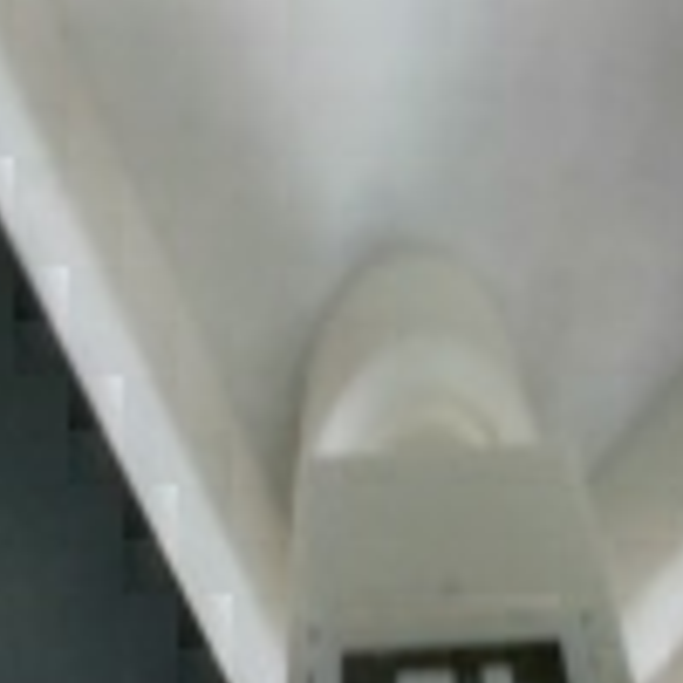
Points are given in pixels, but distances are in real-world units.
[request] How far is pixel (235, 447) located from pixel (624, 461)?
[reply] 5.7 centimetres or so.
[request] Calculate the distance from pixel (44, 488) to pixel (474, 71).
[reply] 7.2 centimetres
[request] Is pixel (426, 228) nearer than 25 centimetres to the camera or not?
[reply] Yep
[request] Depth of pixel (235, 447) from the viewer?
[reply] Roughly 15.1 centimetres from the viewpoint.
